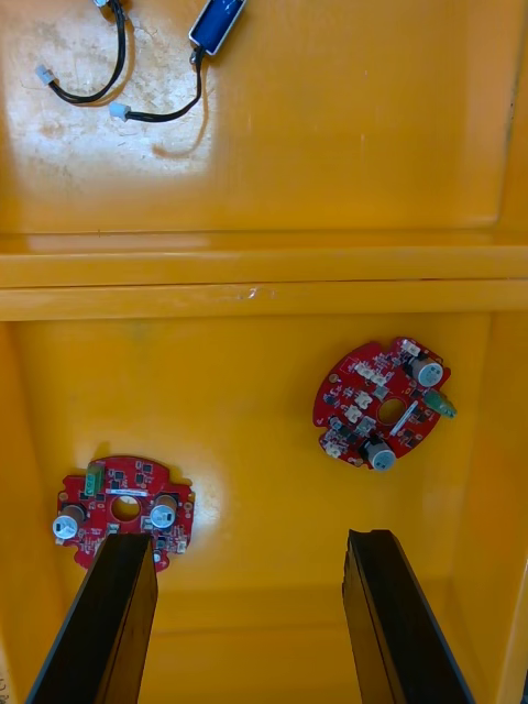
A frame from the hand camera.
What is the depth value of the surface at (429, 404)?
Answer: 27.6 cm.
please estimate depth for the surface at (246, 216)
Answer: 24.9 cm.
In this picture, how far from the camera is the surface at (274, 699)?
Answer: 30.9 cm.
How much farther than the surface at (31, 270) is the surface at (242, 145) from the camera?
Answer: 4.8 cm.
